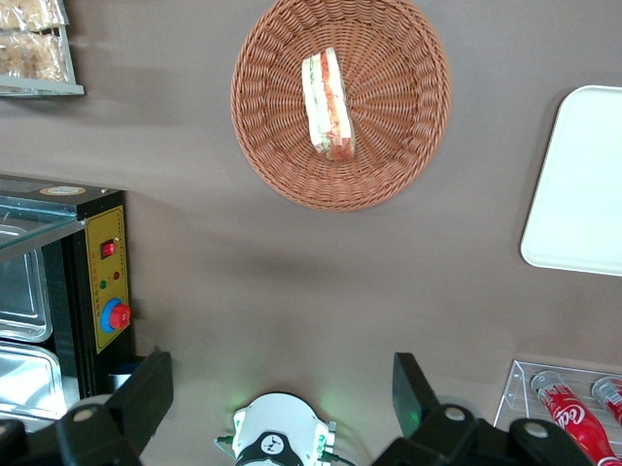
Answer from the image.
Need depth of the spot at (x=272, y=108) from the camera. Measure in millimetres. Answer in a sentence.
The estimated depth of the spot at (x=272, y=108) from the camera is 558 millimetres.
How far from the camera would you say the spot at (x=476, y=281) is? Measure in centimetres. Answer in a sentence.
In this image, the depth of the spot at (x=476, y=281) is roughly 61.4 centimetres.
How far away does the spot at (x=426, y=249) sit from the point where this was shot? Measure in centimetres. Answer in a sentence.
From the viewpoint of this photo, the spot at (x=426, y=249) is 60.7 centimetres away.
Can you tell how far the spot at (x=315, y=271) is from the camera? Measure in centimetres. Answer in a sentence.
Seen from the camera, the spot at (x=315, y=271) lies at a depth of 64.1 centimetres.
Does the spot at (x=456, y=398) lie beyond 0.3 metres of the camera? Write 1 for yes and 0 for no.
1
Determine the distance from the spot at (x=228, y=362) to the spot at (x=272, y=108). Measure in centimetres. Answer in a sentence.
The estimated distance from the spot at (x=272, y=108) to the spot at (x=228, y=362) is 47.2 centimetres.
